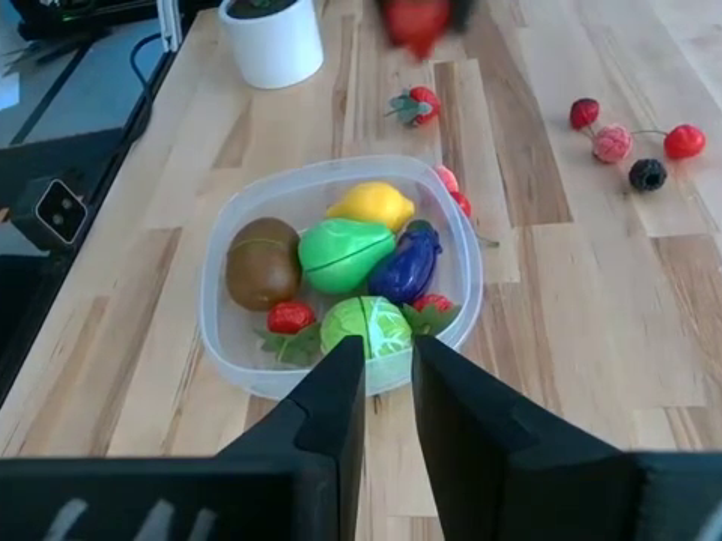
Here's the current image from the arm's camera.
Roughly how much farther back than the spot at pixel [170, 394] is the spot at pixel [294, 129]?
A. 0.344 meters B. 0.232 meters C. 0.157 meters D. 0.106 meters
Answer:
C
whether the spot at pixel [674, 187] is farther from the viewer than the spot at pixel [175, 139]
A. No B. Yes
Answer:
A
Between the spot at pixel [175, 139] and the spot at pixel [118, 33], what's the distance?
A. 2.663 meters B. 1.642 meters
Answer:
A
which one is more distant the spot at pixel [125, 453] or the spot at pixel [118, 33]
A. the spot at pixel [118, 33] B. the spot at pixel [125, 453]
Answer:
A
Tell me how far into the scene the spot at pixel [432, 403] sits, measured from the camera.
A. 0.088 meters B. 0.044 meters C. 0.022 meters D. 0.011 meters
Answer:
A
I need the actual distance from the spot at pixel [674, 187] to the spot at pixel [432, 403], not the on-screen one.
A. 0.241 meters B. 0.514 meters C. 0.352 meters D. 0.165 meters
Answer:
C
